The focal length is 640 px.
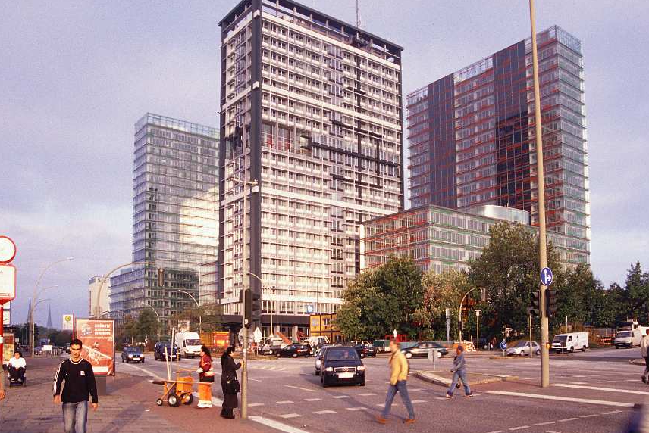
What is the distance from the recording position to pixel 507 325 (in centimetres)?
7874

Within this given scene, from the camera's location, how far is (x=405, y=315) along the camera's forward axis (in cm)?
7342

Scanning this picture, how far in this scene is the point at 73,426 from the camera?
381 inches

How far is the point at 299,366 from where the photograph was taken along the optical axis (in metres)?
43.0

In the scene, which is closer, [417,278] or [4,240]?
[4,240]

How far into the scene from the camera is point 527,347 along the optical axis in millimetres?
56483

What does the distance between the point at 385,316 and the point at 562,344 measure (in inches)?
817

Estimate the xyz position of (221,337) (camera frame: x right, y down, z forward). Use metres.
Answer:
(-11.25, 13.28, 70.02)

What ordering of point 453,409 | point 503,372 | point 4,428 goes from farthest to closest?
1. point 503,372
2. point 453,409
3. point 4,428

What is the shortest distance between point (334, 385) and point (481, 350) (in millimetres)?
55486

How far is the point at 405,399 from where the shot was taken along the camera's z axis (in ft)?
46.1

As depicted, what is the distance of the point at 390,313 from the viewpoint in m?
72.4

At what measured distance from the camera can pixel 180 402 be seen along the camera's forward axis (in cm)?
1880

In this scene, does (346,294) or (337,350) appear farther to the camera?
(346,294)

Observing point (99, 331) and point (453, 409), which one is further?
point (99, 331)

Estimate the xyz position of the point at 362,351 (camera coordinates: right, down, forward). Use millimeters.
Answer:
(3507, 12387, 58094)

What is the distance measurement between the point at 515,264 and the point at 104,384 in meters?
63.4

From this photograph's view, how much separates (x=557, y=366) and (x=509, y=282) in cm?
4611

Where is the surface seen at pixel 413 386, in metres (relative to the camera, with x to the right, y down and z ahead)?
(3.33, 6.36, 23.67)

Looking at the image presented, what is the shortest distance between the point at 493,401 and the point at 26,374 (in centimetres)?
3228

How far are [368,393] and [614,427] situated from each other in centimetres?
1089

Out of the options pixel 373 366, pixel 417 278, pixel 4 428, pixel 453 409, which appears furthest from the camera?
pixel 417 278

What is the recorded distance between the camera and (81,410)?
31.7 ft
